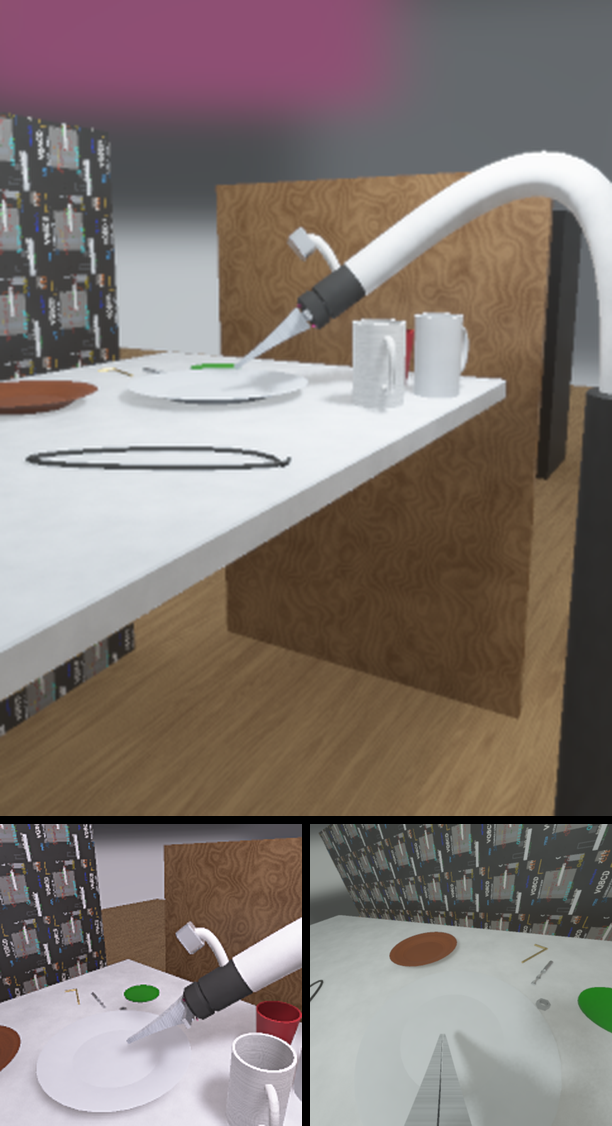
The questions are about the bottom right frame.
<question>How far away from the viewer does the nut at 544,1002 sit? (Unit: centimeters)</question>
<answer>Around 24.3 centimeters.</answer>
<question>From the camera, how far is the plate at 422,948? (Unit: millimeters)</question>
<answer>Around 414 millimeters.</answer>
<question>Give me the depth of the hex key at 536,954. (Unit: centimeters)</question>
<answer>Around 34.6 centimeters.</answer>
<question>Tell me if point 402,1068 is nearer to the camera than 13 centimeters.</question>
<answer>No.</answer>
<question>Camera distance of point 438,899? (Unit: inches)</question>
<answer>Around 26.2 inches.</answer>
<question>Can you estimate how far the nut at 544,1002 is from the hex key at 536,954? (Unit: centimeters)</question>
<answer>Around 14.1 centimeters.</answer>
